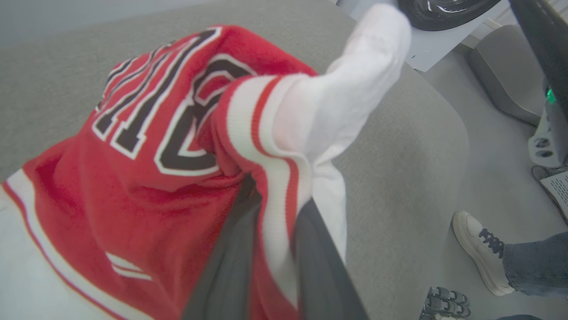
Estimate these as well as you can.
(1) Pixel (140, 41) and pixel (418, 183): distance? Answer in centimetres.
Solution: 38.8
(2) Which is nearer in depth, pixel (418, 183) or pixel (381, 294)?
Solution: pixel (381, 294)
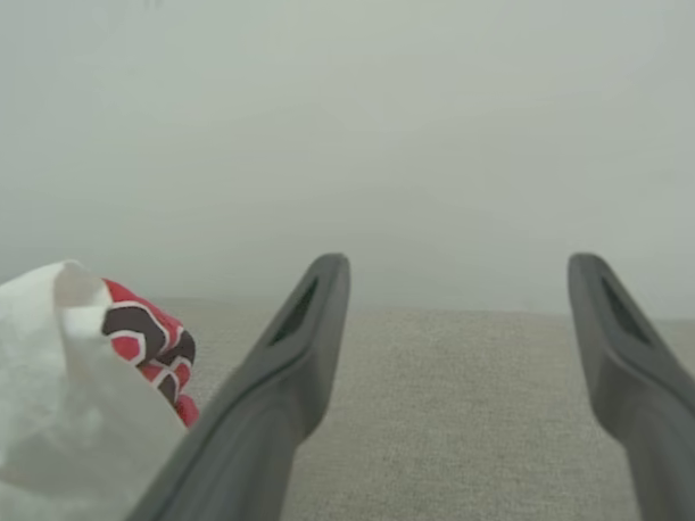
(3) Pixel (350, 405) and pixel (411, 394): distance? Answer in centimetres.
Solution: 3.7
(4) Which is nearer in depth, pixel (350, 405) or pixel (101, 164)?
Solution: pixel (350, 405)
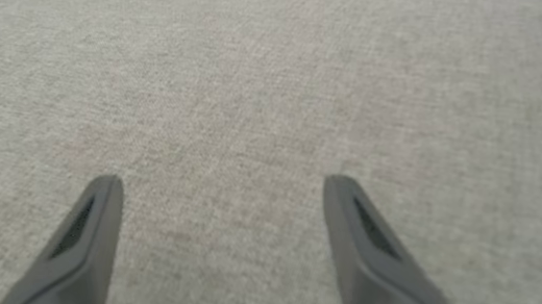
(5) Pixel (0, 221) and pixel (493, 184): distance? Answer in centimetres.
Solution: 12.1
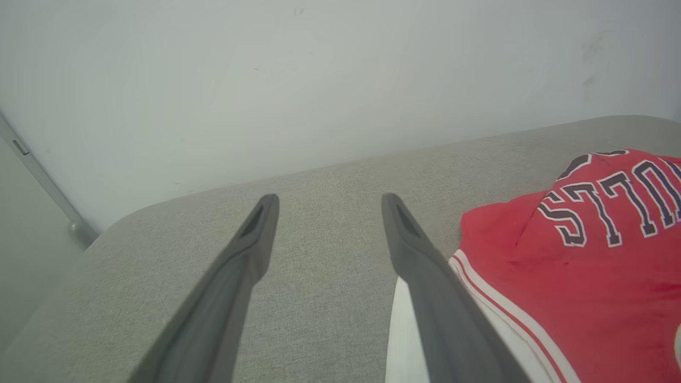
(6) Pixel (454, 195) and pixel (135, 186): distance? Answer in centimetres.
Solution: 70.2
